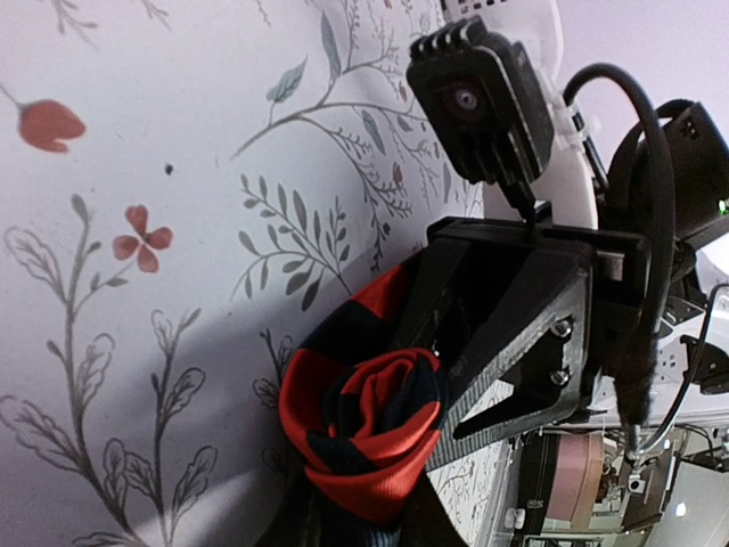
Distance from camera: which is greater, the point at (412, 122) or the point at (335, 367)? Answer in a sentence. Answer: The point at (412, 122) is further.
Distance from camera: which is greater, the point at (321, 97) or the point at (513, 519)? Answer in a sentence. Answer: The point at (513, 519) is further.
Distance from camera: which is greater, the point at (508, 494) or the point at (611, 237)? Answer in a sentence. Answer: The point at (508, 494) is further.
Distance between the point at (611, 237) and the point at (679, 173) please
Answer in a sentence. Answer: That's roughly 2.5 inches.
the point at (679, 173) further than 4 inches from cam Answer: Yep
